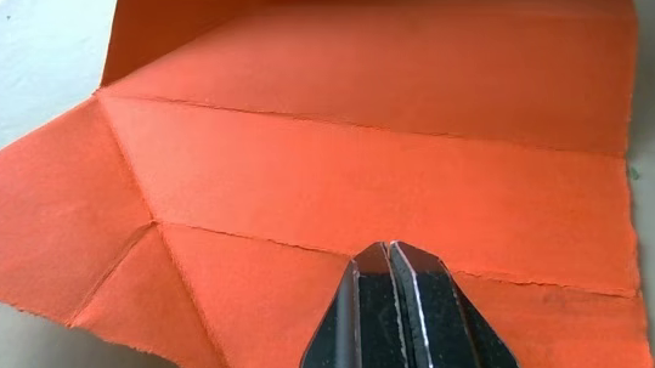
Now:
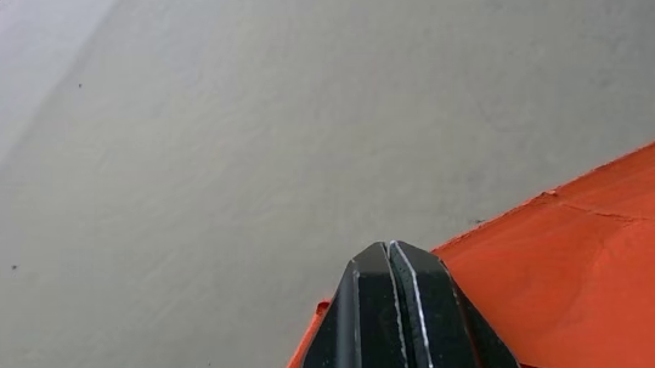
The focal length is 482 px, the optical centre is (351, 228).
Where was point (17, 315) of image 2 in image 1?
out of view
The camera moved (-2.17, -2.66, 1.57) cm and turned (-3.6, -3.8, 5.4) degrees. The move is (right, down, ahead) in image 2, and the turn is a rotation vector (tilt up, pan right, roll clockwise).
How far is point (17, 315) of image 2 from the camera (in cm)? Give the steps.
In image 1: out of view, so can't triangulate
Depth by eye: about 11.7 cm
